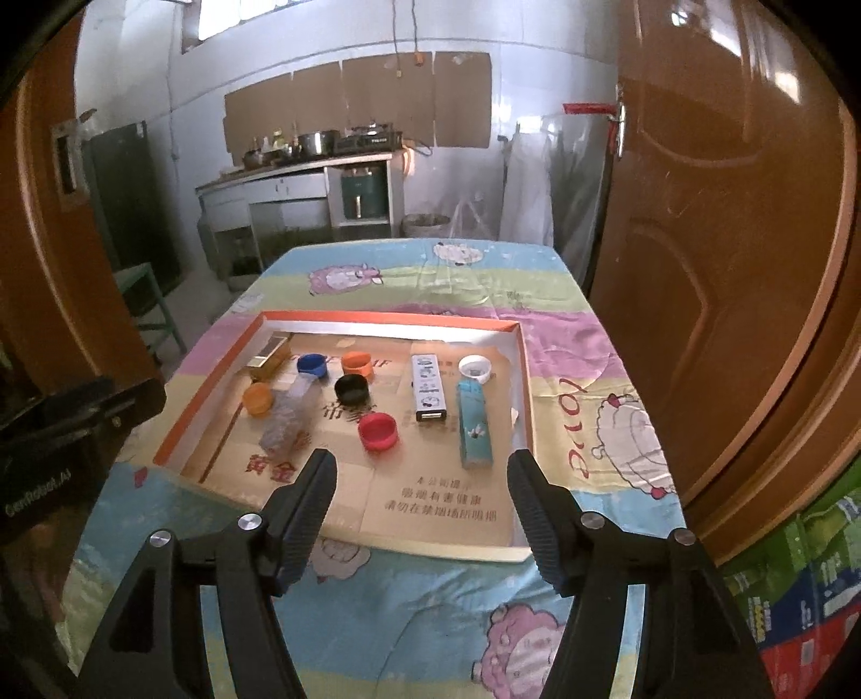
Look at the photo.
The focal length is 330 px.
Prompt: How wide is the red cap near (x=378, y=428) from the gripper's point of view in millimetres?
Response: I'd say 30 mm.

